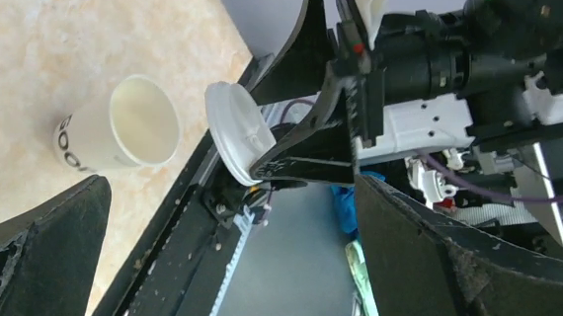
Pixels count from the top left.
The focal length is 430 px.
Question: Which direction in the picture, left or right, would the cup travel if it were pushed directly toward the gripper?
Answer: Right.

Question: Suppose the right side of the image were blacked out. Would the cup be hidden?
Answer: No.

